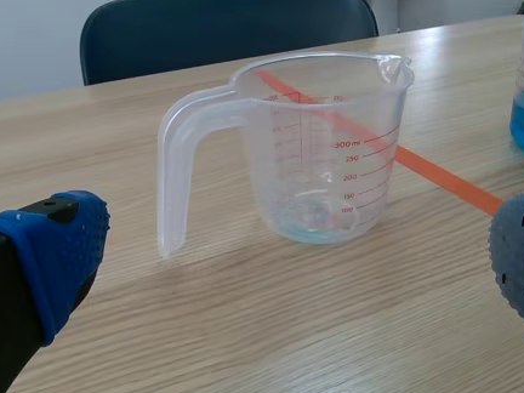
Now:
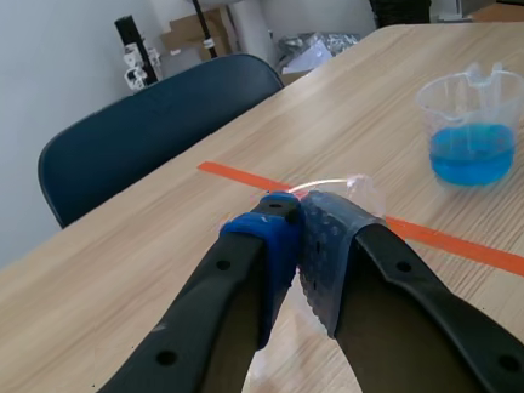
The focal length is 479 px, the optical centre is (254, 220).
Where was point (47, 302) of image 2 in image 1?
[19, 134]
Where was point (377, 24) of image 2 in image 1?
hidden
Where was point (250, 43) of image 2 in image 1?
hidden
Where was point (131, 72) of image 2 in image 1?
hidden
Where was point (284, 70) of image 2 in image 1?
hidden
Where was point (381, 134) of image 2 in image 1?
[465, 92]
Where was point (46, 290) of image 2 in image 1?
[27, 125]
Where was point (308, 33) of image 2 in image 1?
hidden
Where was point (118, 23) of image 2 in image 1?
out of view
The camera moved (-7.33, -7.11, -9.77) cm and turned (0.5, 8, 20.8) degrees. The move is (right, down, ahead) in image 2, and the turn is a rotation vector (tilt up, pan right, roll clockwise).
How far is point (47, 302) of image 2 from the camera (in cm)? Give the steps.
Match in image 1: (19, 134)
Lens distortion: small
Without the rotation = (19, 134) rotated by (-0.5, -8, -20.8) degrees = (-86, 240)
Shift in x = -86 - 47 = -133 px
Pixels from centre = -86 - 254 = -340 px
Depth = (focal length · move right - pixels from centre · move ahead) / shift = (479 · (-7.33) - (-340) · (-9.77)) / (-133) = (-3511.07 - 3321.8) / (-133) = -6832.87 / (-133) = 51.4 cm
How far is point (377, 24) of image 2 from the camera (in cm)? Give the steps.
Match in image 1: hidden, so can't triangulate
Depth ≈ 250.2 cm
